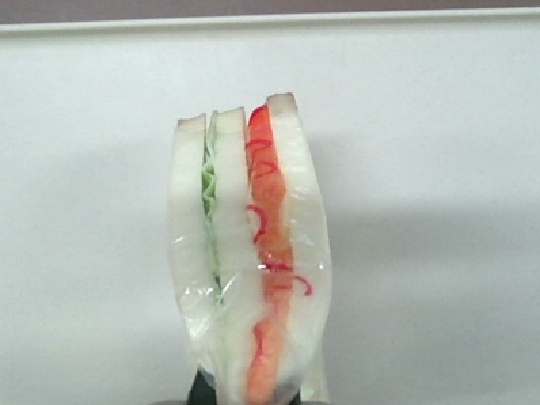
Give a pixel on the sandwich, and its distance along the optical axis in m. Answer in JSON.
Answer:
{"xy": [247, 299], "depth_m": 0.153}

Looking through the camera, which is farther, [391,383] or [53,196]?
[391,383]

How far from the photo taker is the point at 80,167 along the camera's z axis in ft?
0.954

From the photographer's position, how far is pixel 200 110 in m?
0.288

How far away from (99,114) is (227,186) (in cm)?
14.7

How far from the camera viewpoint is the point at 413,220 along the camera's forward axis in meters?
0.301

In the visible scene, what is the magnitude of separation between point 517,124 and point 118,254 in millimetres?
238

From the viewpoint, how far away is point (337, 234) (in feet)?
0.987

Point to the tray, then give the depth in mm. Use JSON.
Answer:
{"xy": [466, 215], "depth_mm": 302}

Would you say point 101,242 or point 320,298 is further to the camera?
point 101,242

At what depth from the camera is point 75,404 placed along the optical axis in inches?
12.22

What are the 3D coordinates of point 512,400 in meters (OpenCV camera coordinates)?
(0.152, 0.124, 0.320)

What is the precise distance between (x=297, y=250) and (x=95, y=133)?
173mm

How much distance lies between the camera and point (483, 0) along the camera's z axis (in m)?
0.285

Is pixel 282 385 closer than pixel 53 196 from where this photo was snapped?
Yes

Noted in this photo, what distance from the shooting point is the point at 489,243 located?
30.5 centimetres

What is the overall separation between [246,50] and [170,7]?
0.149 feet

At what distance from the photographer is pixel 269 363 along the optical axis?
0.143 metres

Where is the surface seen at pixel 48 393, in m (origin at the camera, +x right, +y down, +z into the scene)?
(-0.129, 0.111, 0.309)
